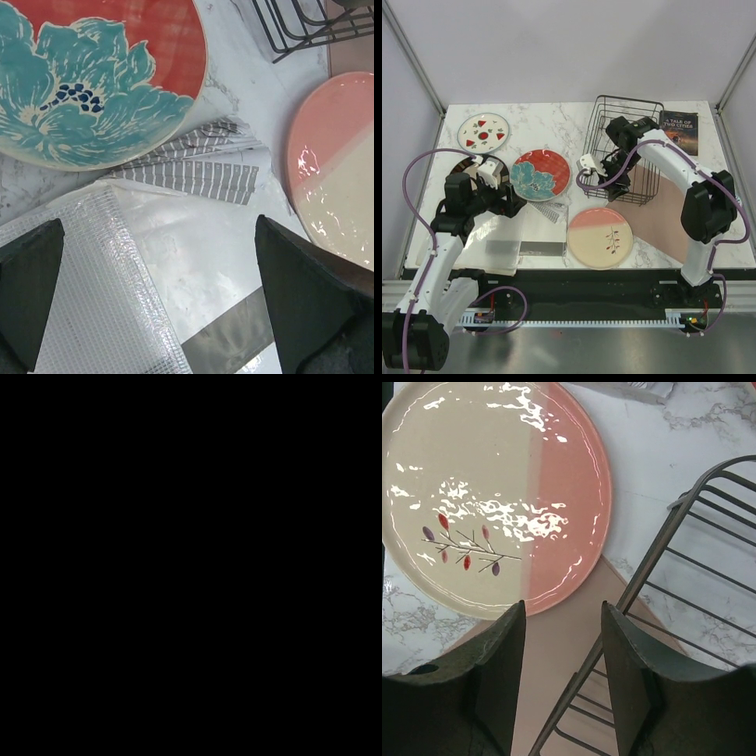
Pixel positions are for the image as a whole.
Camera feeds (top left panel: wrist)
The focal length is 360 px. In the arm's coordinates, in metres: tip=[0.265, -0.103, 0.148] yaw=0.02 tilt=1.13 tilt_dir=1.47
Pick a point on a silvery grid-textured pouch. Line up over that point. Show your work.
Silvery grid-textured pouch: at (129, 282)
Going straight down, the gripper lands at: (119, 245)
Error right in the image ≈ 0.008 m
Error up in the image ≈ -0.026 m
Image right, in the arm's axes = (cos(yaw), sin(yaw)) = (cos(0.02), sin(0.02)) = (1.000, 0.020)
Image up, in the arm's axes = (-sin(yaw), cos(yaw)) = (-0.020, 1.000)
Move = error right × image right + error up × image up = 0.008 × (1.000, 0.020) + (-0.026) × (-0.020, 1.000) = (0.009, -0.026) m
New position = tip + move = (0.265, -0.103) + (0.009, -0.026) = (0.274, -0.129) m
Length of the move = √(0.009² + (-0.026)²) = 0.028 m
Already lined up (within 0.02 m)? 0.028 ≥ 0.02, so no
